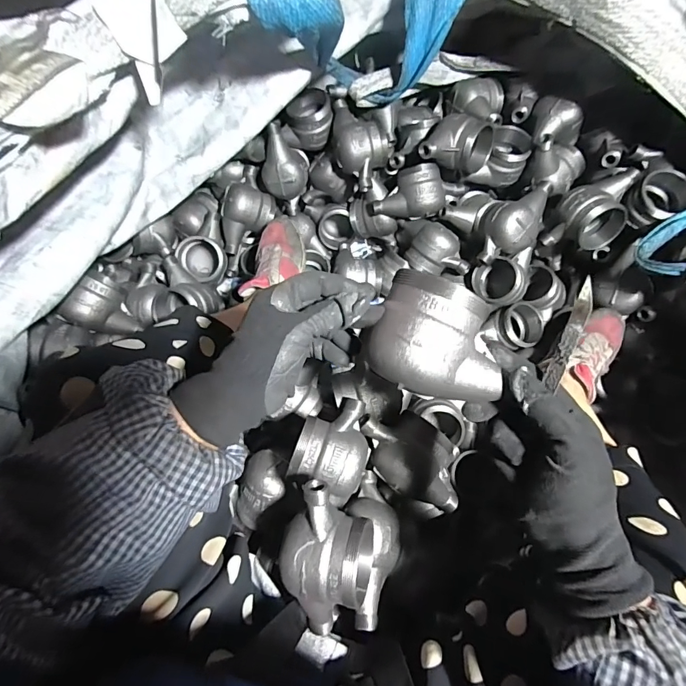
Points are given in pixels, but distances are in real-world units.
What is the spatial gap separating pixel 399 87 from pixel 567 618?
72.2 centimetres

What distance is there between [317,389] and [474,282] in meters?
0.352

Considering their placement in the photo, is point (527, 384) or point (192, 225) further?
point (192, 225)

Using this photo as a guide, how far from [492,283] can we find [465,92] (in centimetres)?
35.0

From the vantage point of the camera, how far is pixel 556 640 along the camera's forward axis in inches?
10.25

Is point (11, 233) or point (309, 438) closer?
point (309, 438)

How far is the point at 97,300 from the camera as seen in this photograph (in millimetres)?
621

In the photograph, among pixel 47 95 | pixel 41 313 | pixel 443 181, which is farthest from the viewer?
pixel 443 181

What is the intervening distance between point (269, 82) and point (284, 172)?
0.463 ft

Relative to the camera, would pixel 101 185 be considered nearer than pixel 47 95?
No

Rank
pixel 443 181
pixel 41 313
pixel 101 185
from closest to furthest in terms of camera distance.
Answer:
pixel 41 313 < pixel 101 185 < pixel 443 181

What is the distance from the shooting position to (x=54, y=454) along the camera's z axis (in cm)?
25.9

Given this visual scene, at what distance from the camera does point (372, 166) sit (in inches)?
27.74

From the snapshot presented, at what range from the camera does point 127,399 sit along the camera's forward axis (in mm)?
256

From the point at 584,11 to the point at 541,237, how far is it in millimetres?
306

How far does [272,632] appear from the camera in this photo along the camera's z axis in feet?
1.259

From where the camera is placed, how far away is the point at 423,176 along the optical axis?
27.71 inches

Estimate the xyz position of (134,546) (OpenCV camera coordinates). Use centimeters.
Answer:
(-13.4, 13.0, 27.1)

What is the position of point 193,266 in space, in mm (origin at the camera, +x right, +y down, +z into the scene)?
(-282, -145, 780)

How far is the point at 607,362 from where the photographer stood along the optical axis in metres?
0.632

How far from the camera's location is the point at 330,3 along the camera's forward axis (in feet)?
1.556

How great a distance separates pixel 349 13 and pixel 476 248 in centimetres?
42.0

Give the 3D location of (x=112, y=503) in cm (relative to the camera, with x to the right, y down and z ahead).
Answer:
(-14.2, 9.9, 26.0)
